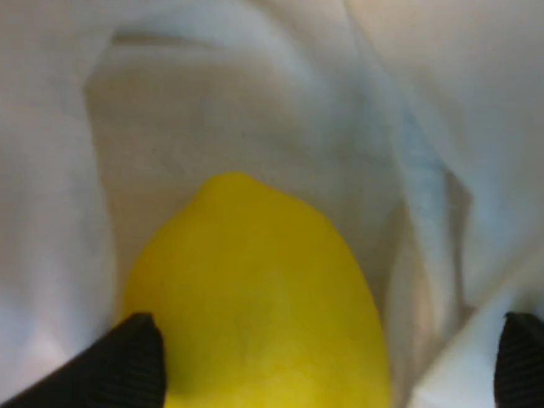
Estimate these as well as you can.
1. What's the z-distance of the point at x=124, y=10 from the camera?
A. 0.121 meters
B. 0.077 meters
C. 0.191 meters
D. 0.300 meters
A
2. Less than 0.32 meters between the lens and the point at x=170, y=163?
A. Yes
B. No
A
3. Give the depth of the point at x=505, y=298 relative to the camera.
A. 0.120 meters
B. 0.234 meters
A
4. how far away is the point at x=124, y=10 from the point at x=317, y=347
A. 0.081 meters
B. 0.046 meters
A
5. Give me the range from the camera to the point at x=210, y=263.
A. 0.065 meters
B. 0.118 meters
B
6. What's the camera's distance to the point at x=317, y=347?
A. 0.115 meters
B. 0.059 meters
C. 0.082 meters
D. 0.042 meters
A
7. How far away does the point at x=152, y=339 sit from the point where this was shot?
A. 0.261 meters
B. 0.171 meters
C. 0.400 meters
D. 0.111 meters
D
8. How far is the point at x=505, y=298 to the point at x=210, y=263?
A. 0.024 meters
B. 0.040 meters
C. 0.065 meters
C
